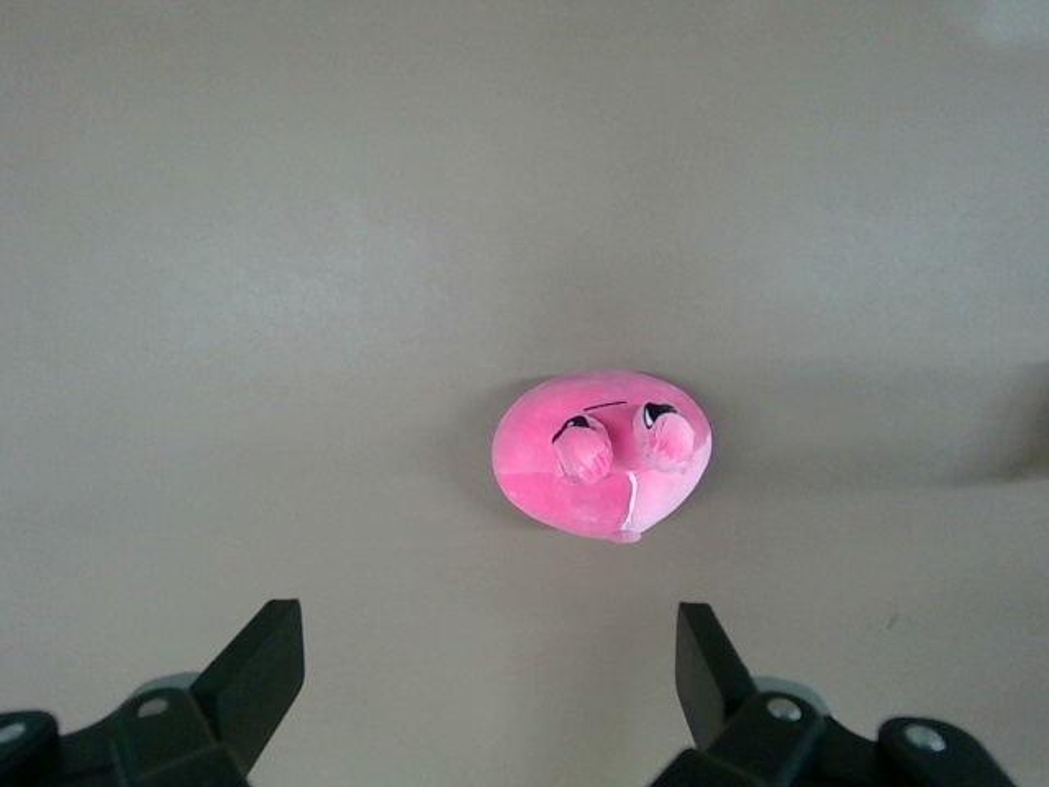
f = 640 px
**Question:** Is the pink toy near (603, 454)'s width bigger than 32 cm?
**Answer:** no

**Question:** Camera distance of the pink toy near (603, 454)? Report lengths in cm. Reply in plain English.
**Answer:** The camera is separated from the pink toy near (603, 454) by 47.6 cm.

